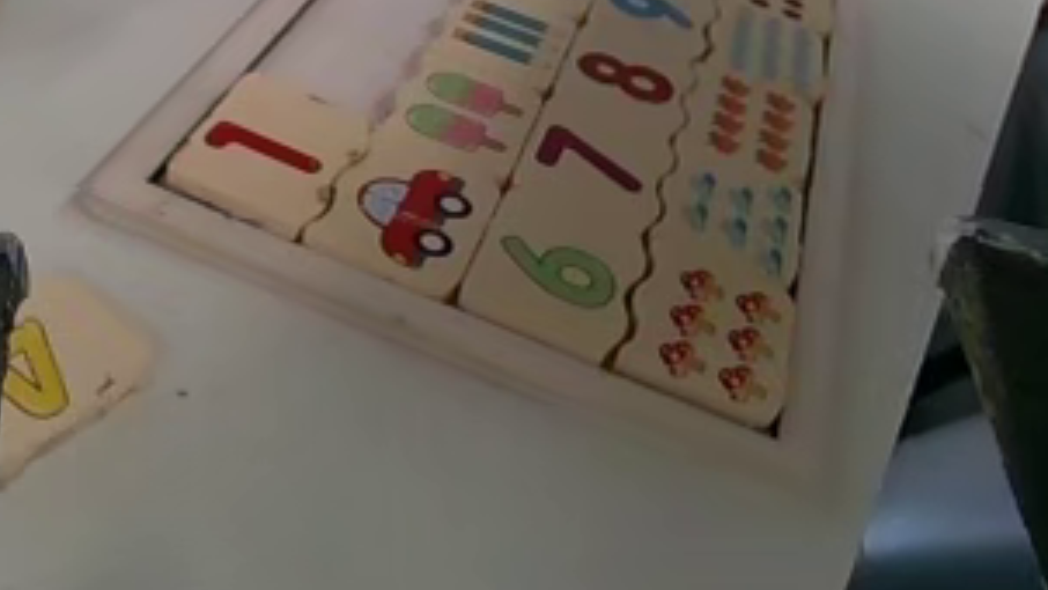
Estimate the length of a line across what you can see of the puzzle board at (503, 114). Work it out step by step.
True size ≈ 12.9 cm
Endpoints: (248, 15), (836, 244)
Size in pixels = √((836 − 248)² + (244 − 15)²) = 631 px
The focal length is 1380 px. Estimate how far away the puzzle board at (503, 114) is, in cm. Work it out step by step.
Distance = focal length × true size ÷ size in pixels = 1380 × 12.9 ÷ 631 = 28.2 cm
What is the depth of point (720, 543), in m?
0.205
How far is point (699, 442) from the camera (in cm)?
22.0
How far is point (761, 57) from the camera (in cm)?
32.4
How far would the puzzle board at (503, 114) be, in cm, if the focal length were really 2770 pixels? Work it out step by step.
Distance = focal length × true size ÷ size in pixels = 2770 × 12.9 ÷ 631 = 56.6 cm
